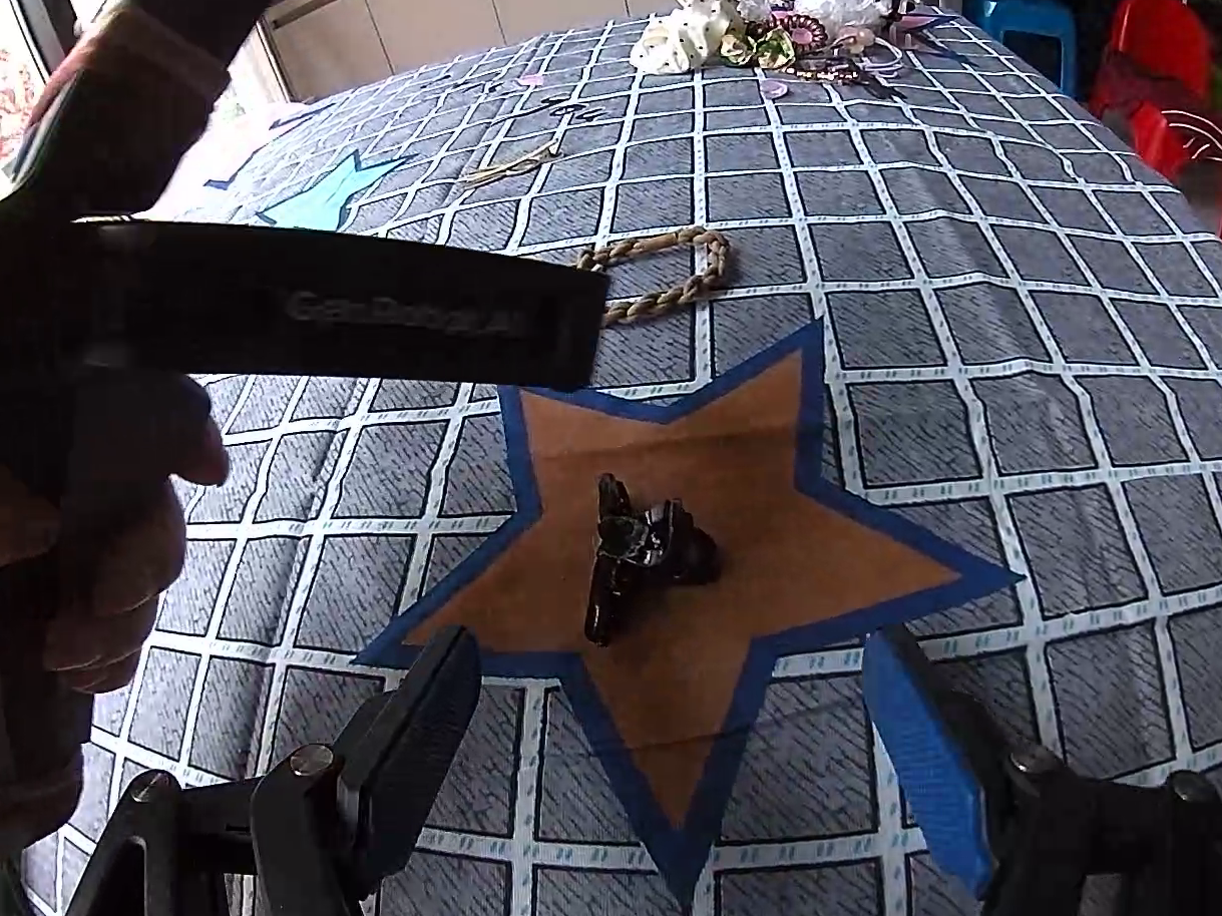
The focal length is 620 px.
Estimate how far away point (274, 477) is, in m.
0.185
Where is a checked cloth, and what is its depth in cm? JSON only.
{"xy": [1088, 393], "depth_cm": 15.9}
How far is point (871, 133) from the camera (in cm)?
26.1
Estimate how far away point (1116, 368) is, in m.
0.164
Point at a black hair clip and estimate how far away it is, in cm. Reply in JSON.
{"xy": [642, 558], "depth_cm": 14.1}
